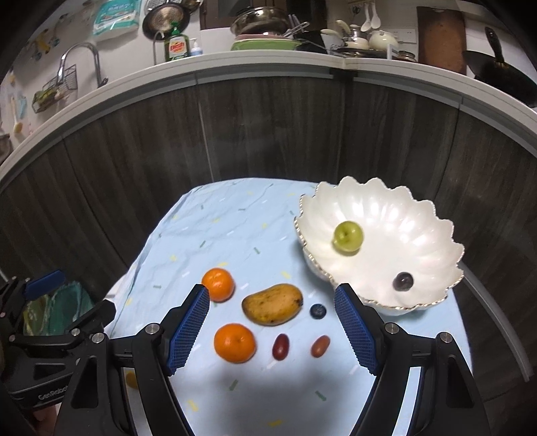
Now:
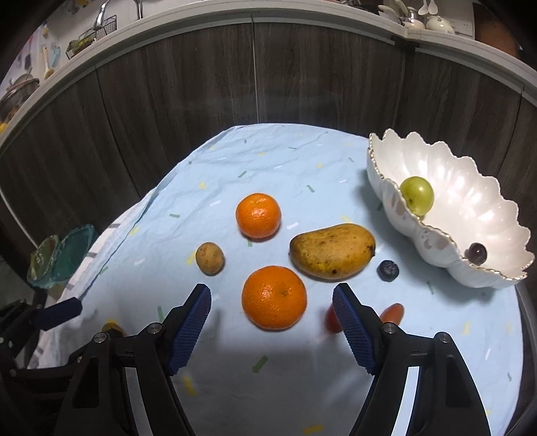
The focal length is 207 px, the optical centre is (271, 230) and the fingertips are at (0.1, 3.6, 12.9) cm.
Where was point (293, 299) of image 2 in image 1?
[245, 344]
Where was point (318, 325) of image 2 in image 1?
[267, 356]
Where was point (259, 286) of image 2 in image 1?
[222, 338]
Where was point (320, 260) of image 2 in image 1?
[261, 315]
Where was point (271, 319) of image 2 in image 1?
[232, 357]
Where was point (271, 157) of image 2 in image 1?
[224, 223]
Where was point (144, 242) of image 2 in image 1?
[139, 311]
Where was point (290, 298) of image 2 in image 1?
[243, 343]
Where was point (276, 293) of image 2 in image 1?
[233, 341]
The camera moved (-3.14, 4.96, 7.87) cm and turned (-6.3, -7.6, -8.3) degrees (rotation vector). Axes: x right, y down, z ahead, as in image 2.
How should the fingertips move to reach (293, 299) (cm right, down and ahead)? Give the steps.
Match in image 1: (245, 344)
Lens distortion: too large to triangulate
Depth ≈ 13.1 cm
Right of the camera ≈ 1.5 cm
Down from the camera ≈ 4.6 cm
Offset = (right, down, depth) − fingertips = (1.5, 4.6, 13.1) − (0.1, 3.6, 12.9) = (1.4, 1.0, 0.2) cm
Would the fingertips close on that exact spot? yes
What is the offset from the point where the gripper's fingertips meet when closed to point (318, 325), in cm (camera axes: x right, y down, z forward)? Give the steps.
Match in image 1: (267, 356)
Lens distortion: too large to triangulate
Depth ≈ 14.5 cm
Right of the camera ≈ 3.6 cm
Down from the camera ≈ 7.3 cm
Offset = (right, down, depth) − fingertips = (3.6, 7.3, 14.5) − (0.1, 3.6, 12.9) = (3.5, 3.7, 1.6) cm
Would the fingertips close on that exact spot? no
